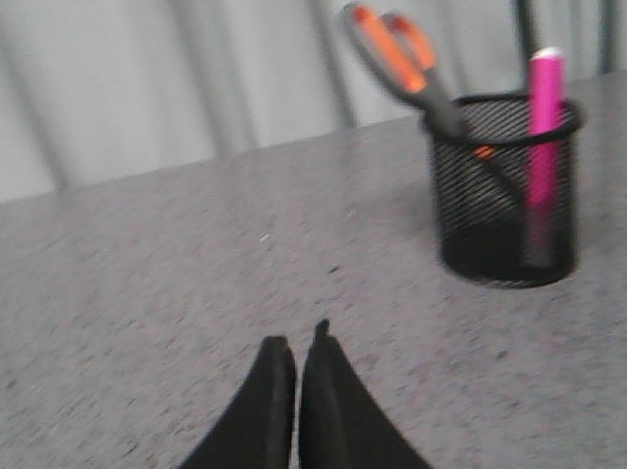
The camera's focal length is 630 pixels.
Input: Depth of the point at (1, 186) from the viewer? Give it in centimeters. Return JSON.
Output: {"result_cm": 59.6}
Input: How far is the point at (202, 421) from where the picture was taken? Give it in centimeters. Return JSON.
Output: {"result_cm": 30.6}
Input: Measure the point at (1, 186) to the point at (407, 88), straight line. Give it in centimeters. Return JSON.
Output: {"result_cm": 43.2}
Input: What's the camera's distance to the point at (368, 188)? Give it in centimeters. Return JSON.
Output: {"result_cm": 52.2}
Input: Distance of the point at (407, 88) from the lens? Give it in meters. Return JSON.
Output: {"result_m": 0.345}
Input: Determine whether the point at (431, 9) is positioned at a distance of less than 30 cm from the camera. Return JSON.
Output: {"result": false}
